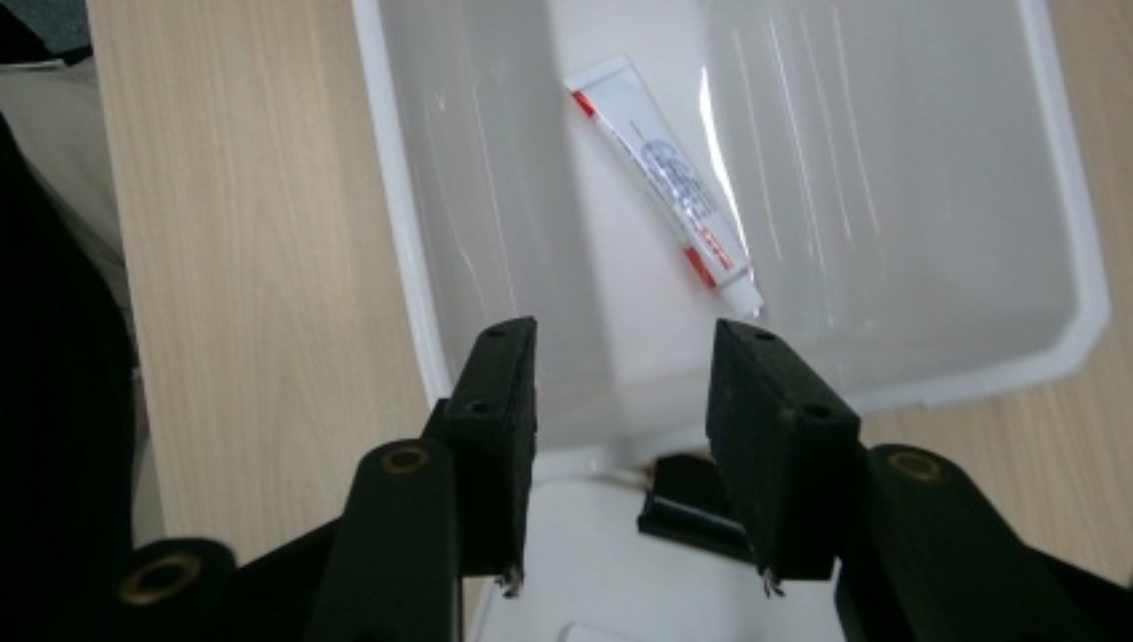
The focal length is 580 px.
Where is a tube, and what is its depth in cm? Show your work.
Pixel: (607, 89)
Edges: (592, 67), (760, 305)
Apparent size = √((760 − 592)² + (305 − 67)²) = 291 px
Real size ≈ 14.2 cm
Depth = focal length × real size / apparent size = 580 × 14.2 / 291 = 28.3 cm
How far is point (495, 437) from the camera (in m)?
0.07
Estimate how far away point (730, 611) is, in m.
0.28
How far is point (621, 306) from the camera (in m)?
0.28
